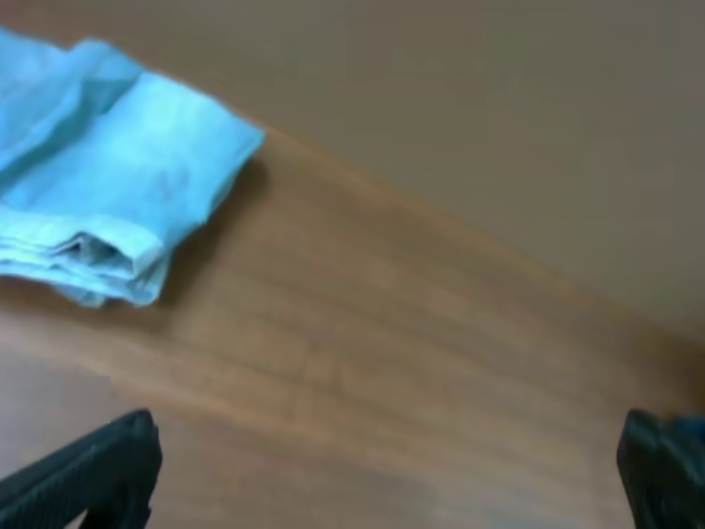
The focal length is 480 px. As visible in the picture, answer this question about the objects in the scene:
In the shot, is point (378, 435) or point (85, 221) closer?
point (85, 221)

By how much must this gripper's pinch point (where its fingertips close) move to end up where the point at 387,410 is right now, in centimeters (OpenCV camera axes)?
(2.6, 10.5, 35.6)

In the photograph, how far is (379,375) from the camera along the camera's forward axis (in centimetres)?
47.1

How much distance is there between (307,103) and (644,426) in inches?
22.28

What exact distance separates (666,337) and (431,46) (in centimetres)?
63.7

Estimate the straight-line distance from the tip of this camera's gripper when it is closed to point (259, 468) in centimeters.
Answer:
31.4

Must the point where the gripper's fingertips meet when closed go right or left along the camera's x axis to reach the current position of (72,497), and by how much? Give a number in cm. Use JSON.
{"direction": "left", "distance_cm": 4.9}

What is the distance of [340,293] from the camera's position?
20.12 inches

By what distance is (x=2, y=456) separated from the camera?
31.3 centimetres

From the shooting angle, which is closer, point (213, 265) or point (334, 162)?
point (213, 265)

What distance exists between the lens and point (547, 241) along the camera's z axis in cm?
68.4

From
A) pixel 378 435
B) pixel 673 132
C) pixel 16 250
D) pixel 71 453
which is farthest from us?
pixel 673 132

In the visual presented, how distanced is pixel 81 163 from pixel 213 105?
0.136 m

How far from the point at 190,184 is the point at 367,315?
0.710 feet

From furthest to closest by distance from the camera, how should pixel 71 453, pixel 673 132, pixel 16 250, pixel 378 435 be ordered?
1. pixel 673 132
2. pixel 378 435
3. pixel 16 250
4. pixel 71 453

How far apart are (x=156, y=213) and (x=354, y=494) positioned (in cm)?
27.8

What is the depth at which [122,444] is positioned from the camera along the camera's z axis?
86 millimetres

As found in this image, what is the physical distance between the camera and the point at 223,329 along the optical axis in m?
0.428

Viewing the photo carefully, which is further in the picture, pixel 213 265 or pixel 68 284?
pixel 213 265

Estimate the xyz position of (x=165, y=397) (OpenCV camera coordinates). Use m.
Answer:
(-0.141, 0.101, 0.374)

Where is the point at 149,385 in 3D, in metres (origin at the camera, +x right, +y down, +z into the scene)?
(-0.153, 0.092, 0.374)

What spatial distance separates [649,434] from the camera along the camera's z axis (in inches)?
3.16

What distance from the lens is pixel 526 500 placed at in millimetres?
460

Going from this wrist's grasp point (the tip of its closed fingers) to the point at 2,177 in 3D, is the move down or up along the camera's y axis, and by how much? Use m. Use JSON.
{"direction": "up", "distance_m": 0.099}

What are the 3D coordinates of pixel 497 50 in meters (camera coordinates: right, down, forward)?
(0.155, -0.229, 0.497)

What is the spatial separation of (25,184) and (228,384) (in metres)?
0.223

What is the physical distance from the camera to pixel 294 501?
1.209ft
